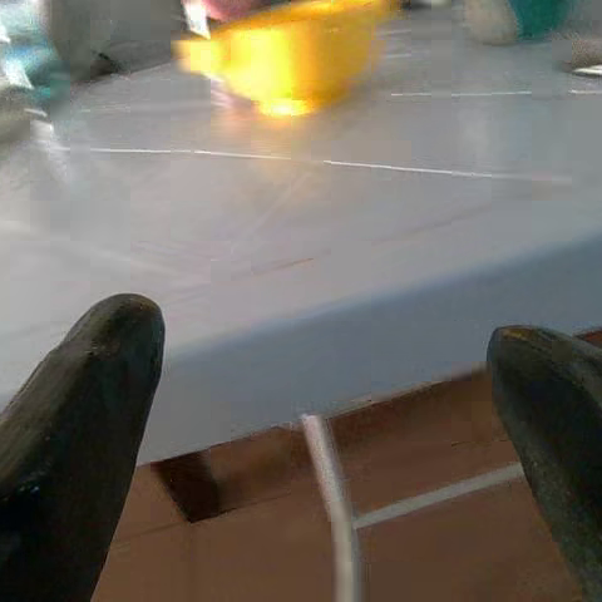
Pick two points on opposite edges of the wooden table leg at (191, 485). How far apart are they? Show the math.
True size ≈ 7.7 cm
Endpoints: (170, 495), (212, 477)
Size in pixels = √((212 - 170)² + (495 - 477)²) = 46 px
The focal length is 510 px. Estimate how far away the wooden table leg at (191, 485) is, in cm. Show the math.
Depth = focal length · true size / size in pixels = 510 · 7.7 / 46 = 85.4 cm
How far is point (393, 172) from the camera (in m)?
0.220
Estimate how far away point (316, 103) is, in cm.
34.9
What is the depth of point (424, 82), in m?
0.341
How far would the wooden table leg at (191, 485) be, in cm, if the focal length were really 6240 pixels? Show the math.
Depth = focal length · true size / size in pixels = 6240 · 7.7 / 46 = 1044.5 cm
